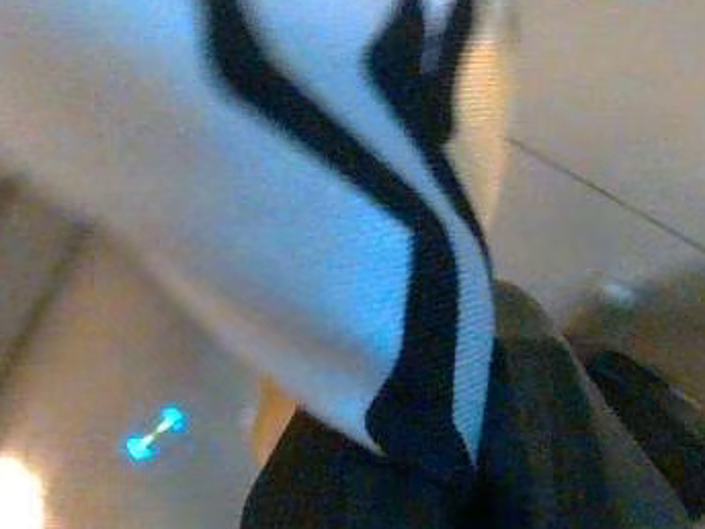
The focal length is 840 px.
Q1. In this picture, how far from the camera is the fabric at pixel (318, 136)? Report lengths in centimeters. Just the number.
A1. 6.1

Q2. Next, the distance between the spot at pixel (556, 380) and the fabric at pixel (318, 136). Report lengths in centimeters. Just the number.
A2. 3.0

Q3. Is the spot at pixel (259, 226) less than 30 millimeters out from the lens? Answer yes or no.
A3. No.

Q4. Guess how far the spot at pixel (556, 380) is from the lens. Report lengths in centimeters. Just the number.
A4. 7.2

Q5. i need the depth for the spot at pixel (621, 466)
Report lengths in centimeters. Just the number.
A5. 6.6

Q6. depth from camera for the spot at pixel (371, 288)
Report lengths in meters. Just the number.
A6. 0.062

